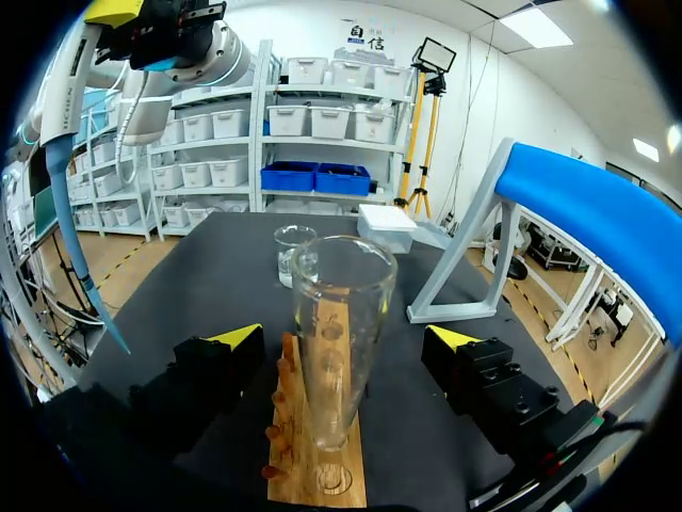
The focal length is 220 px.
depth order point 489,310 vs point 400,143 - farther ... point 400,143
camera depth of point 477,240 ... 2.52 m
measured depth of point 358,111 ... 1.38 m
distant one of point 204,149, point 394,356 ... point 204,149
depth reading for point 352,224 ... 0.59 m
